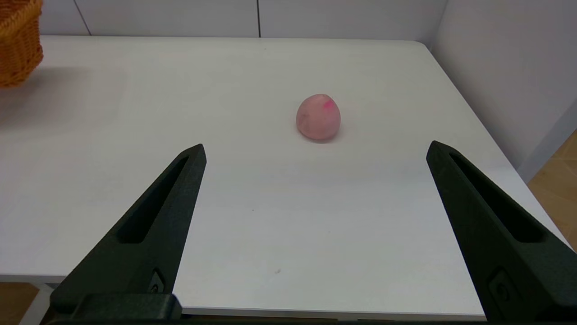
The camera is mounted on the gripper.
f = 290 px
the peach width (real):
6cm
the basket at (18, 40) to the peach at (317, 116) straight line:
45cm
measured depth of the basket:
42cm
